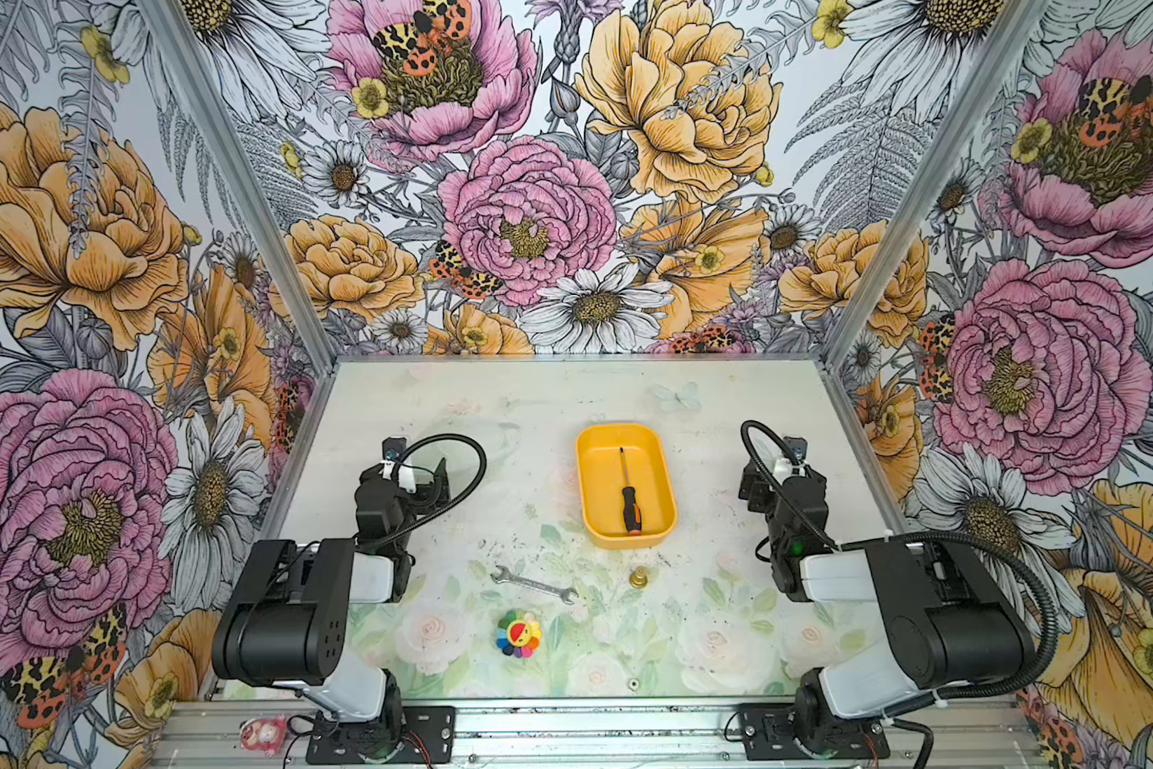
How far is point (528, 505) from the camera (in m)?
0.99
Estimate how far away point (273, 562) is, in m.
0.50
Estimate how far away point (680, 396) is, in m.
1.17
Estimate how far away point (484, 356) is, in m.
1.29
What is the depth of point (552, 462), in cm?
106.0
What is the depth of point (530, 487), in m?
1.03
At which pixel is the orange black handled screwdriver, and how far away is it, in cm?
(633, 518), 94.7 cm
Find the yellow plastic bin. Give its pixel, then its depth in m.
(648, 463), 1.056 m
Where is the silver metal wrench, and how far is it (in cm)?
(505, 577), 90.3 cm
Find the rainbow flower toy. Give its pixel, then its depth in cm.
(517, 629), 83.6 cm
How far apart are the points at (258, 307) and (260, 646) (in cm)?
74.8
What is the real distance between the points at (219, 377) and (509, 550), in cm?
56.7
